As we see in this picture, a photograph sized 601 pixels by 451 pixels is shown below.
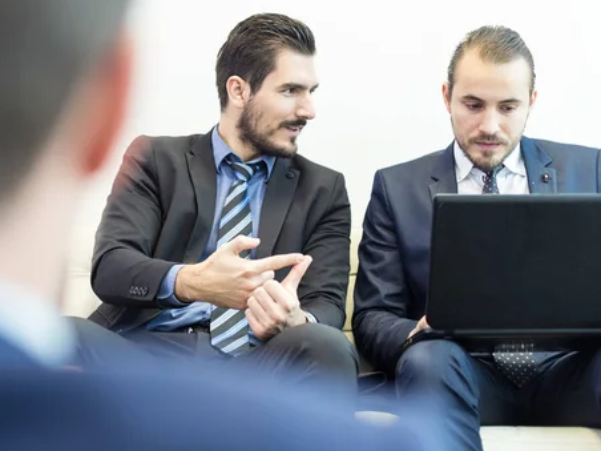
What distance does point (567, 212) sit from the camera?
180cm

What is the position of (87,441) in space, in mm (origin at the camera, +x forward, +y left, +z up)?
(336, 74, -75)

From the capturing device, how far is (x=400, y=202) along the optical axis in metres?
2.38

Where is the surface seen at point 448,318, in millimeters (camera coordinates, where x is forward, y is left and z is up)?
(1859, -281, -176)

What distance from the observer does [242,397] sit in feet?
1.15

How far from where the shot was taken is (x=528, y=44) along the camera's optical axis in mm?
2834

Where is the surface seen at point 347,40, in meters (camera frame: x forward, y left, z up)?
(2.80, -0.14, 0.53)

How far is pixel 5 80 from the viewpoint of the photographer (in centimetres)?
35

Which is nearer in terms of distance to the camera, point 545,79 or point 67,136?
point 67,136

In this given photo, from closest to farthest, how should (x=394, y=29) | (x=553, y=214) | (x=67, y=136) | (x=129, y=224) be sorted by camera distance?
(x=67, y=136) → (x=553, y=214) → (x=129, y=224) → (x=394, y=29)

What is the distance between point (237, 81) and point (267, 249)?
52 centimetres

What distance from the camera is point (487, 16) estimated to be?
283 centimetres

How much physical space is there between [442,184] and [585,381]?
24.4 inches

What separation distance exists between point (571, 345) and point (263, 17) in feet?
3.85

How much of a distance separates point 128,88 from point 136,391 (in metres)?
0.12

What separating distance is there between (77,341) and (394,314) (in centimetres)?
193

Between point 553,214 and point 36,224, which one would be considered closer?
point 36,224

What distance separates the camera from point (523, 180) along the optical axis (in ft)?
7.82

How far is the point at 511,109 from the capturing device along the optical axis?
7.81 feet

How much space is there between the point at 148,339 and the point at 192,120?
892 millimetres

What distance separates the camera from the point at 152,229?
2288 mm

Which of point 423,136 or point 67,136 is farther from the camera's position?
point 423,136

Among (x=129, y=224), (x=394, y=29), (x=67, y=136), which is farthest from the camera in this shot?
(x=394, y=29)
